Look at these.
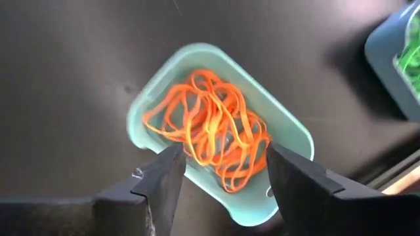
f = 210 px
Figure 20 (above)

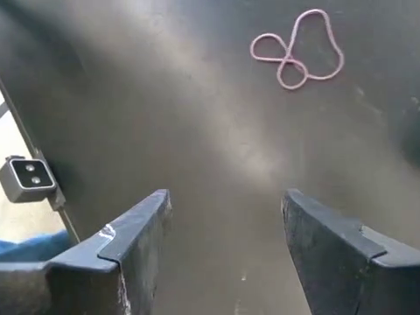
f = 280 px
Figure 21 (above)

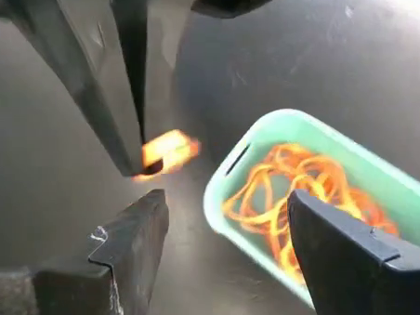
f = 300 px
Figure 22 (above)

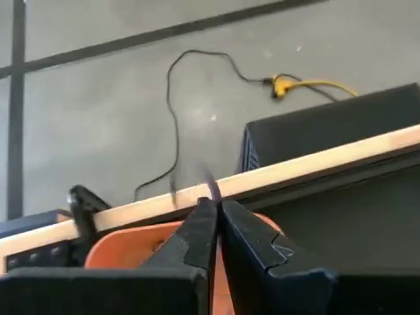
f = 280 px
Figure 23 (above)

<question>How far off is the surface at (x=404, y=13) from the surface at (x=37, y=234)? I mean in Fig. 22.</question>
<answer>42.3 centimetres.</answer>
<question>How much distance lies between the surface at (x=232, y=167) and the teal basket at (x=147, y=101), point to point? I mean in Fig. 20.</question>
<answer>11.9 centimetres.</answer>
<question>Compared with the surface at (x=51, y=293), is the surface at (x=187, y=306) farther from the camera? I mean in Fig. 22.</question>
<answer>Yes.</answer>
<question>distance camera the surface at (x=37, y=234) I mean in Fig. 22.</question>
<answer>29.3 centimetres.</answer>
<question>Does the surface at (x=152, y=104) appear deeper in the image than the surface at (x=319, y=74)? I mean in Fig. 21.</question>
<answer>Yes.</answer>
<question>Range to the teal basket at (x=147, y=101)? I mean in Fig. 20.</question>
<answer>18.9 centimetres.</answer>
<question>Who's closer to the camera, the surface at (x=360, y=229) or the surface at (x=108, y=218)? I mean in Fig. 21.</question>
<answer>The surface at (x=360, y=229).</answer>
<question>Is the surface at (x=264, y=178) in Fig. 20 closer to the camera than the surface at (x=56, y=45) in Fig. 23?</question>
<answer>Yes.</answer>
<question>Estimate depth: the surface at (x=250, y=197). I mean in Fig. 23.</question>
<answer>27.9 centimetres.</answer>
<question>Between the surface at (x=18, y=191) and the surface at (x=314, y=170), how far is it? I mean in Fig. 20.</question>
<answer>28.1 centimetres.</answer>
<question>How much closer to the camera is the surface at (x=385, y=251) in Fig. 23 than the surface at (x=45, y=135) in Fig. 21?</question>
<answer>11.5 centimetres.</answer>
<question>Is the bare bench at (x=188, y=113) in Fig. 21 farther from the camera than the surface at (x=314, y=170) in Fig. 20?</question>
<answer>Yes.</answer>
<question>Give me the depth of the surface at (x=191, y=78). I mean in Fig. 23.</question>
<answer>129.2 centimetres.</answer>
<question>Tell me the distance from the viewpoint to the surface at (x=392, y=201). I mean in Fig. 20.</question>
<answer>4.3 centimetres.</answer>
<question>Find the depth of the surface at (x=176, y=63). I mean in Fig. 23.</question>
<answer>132.7 centimetres.</answer>
